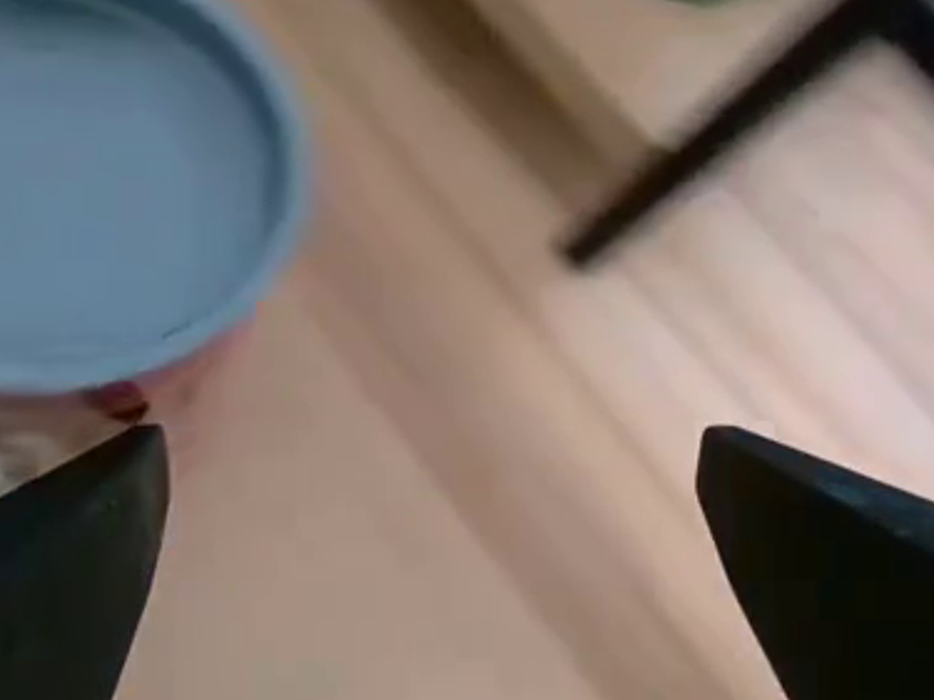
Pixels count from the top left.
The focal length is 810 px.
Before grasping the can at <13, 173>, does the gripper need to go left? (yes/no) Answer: Yes.
